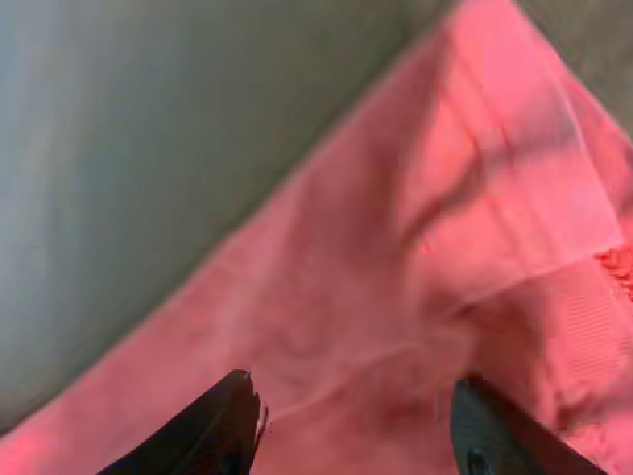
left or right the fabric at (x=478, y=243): right
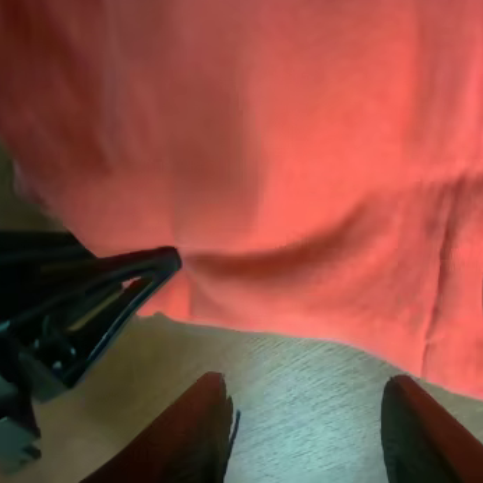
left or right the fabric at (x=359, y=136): right
